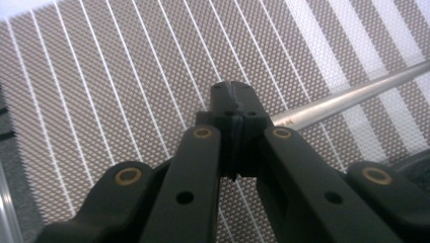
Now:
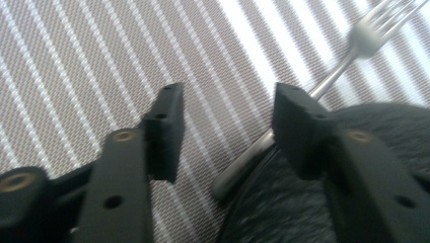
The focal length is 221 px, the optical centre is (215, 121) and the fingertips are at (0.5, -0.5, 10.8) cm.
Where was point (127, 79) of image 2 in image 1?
[173, 81]
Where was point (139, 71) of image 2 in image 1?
[187, 71]
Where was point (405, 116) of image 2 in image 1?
out of view
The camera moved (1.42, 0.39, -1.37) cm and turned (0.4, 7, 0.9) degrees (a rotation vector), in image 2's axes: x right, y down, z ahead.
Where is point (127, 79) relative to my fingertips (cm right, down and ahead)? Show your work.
Same point in image 1: (173, 81)
Lens distortion: small
With the camera's turn undone = (173, 81) rotated by (-0.4, -7, -0.9) degrees = (144, 82)
Disparity in x = 144 − 127 = 17 px
Pixels from centre = 144 − 215 = -71 px
Depth = (focal length × move right − pixels from centre × move ahead) ÷ disparity = (221 × 1.42 − (-71) × (-1.37)) ÷ 17 = (313.82 − 97.27) ÷ 17 = 216.55 ÷ 17 = 12.7 cm
Right of the camera = (x − centre x) × depth ÷ focal length = (127 − 215) × 12.7 ÷ 221 = -5.1 cm
Down from the camera = (y − centre y) × depth ÷ focal length = (79 − 121) × 12.7 ÷ 221 = -2.4 cm
From the fingertips = (right, down, depth) − fingertips = (-5.1, -2.4, 12.7) − (0.5, -0.5, 10.8) = (-5.6, -1.9, 1.9) cm
If I closed now, would that point be between the fingertips? no
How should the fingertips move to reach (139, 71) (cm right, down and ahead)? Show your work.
Same point in image 1: (187, 71)
Lens distortion: small
With the camera's turn undone = (187, 71) rotated by (-0.4, -7, -0.9) degrees = (158, 72)
Disparity in x = 158 − 139 = 19 px
Pixels from centre = 158 − 215 = -57 px
Depth = (focal length × move right − pixels from centre × move ahead) ÷ disparity = (221 × 1.42 − (-57) × (-1.37)) ÷ 19 = (313.82 − 78.09) ÷ 19 = 235.73 ÷ 19 = 12.4 cm
Right of the camera = (x − centre x) × depth ÷ focal length = (139 − 215) × 12.4 ÷ 221 = -4.3 cm
Down from the camera = (y − centre y) × depth ÷ focal length = (71 − 121) × 12.4 ÷ 221 = -2.8 cm
From the fingertips = (right, down, depth) − fingertips = (-4.3, -2.8, 12.4) − (0.5, -0.5, 10.8) = (-4.8, -2.3, 1.6) cm
If I closed now, would that point be between the fingertips? no
